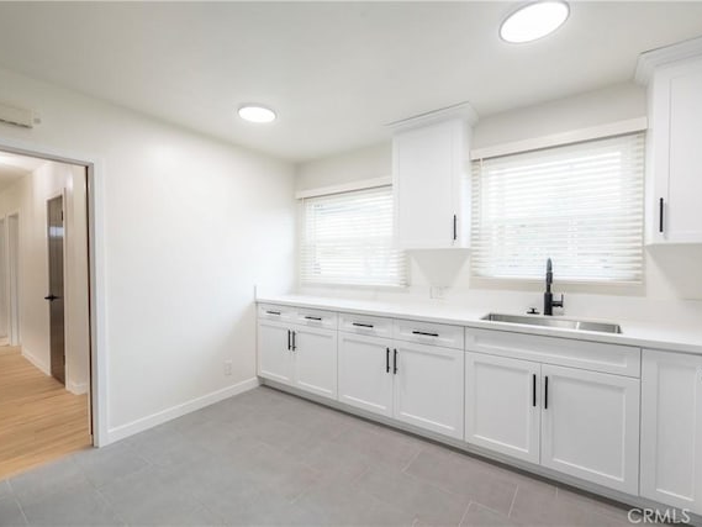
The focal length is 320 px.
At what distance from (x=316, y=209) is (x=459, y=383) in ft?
8.00

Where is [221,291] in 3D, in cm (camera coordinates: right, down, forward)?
(-125, 27, 307)

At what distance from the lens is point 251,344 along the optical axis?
334cm

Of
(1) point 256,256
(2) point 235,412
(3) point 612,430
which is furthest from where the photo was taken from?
(1) point 256,256

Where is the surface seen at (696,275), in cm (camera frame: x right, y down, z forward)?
(209, 7, 204)

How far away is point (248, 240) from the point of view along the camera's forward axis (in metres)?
3.33

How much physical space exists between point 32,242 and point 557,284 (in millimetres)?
5842

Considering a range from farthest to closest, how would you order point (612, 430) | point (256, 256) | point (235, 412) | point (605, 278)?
point (256, 256) > point (235, 412) > point (605, 278) > point (612, 430)

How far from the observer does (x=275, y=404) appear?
298 centimetres

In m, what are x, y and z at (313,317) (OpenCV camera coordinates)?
(-0.34, 0.49, 2.95)

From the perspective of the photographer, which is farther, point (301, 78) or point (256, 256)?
point (256, 256)

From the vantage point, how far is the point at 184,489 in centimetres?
185

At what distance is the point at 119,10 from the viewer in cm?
146

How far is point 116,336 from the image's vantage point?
7.74 ft

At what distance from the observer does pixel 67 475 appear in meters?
1.95

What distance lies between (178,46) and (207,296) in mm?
1967

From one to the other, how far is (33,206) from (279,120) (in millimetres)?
3696

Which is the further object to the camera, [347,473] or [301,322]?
[301,322]

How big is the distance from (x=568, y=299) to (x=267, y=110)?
2.62 m

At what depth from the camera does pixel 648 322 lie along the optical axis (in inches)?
83.8

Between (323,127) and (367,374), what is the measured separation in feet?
6.99

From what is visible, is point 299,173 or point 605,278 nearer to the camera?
point 605,278

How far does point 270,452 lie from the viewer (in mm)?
2225
